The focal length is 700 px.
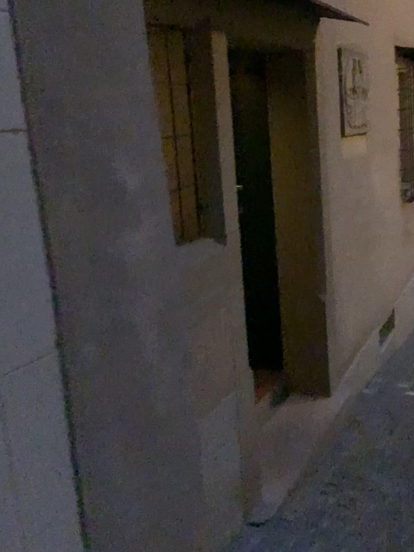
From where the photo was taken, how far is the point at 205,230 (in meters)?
2.85

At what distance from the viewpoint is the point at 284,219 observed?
4221mm

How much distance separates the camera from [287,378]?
14.5 ft

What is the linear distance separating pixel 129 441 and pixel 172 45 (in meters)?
1.72

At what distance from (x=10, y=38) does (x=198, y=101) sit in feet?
5.34

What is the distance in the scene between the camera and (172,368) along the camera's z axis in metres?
1.71

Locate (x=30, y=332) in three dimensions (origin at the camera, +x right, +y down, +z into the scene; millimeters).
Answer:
(-309, 97, 1265)

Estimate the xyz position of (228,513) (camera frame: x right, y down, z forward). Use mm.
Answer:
(62, 668, 2049)

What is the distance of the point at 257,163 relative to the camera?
4283mm

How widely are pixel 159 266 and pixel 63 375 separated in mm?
386

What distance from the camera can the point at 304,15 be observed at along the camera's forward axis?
140 inches

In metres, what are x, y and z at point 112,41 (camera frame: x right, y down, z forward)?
(-0.20, -0.50, 1.47)

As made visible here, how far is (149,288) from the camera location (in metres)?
1.59

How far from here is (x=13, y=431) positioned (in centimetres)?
123

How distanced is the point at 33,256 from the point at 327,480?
2664 mm

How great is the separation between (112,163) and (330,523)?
2.21m

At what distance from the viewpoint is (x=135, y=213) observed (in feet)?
5.04
